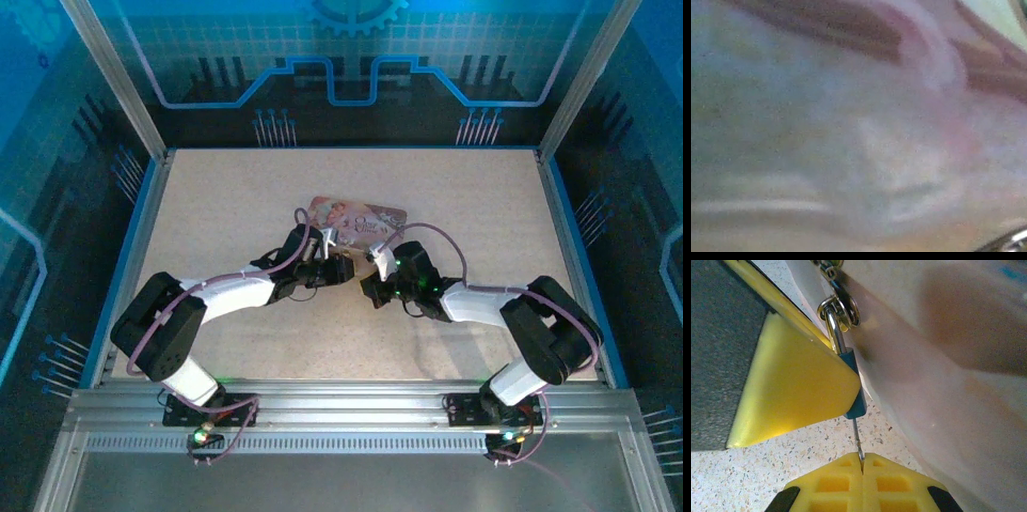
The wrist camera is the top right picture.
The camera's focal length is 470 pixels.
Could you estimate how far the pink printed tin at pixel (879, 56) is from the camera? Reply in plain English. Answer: The camera is separated from the pink printed tin at pixel (879, 56) by 5.5 cm.
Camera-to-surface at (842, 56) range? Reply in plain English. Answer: The depth of the surface at (842, 56) is 5.3 cm.
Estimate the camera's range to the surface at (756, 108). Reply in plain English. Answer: The z-distance from the camera to the surface at (756, 108) is 4.8 cm.
